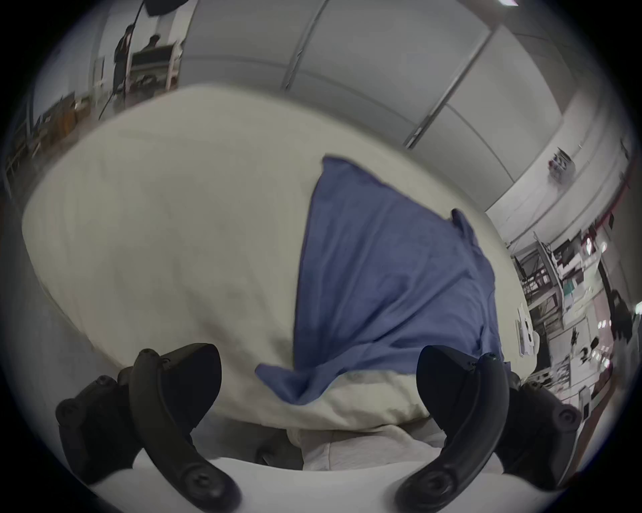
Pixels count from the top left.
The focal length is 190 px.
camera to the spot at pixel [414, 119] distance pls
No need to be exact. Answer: I'd say 1044 mm.
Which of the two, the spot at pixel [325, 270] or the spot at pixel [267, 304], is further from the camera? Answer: The spot at pixel [325, 270] lies farther out.
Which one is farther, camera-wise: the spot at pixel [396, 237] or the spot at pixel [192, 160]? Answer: The spot at pixel [396, 237].
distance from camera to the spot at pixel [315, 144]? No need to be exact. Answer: It's about 382 mm away.
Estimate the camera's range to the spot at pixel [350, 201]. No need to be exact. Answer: The depth is 304 mm.
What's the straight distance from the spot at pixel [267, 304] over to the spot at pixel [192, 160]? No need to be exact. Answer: Best guess: 245 mm.
